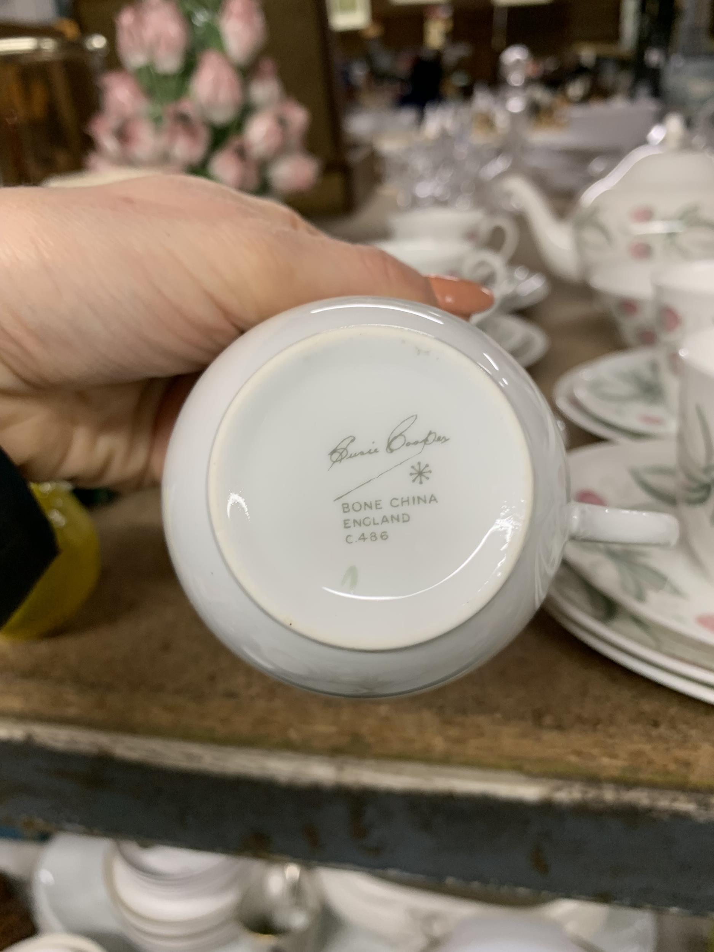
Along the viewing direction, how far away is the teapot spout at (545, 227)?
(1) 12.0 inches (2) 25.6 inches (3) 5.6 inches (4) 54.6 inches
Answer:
(2)
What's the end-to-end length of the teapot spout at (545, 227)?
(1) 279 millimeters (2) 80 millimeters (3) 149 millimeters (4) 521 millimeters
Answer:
(2)
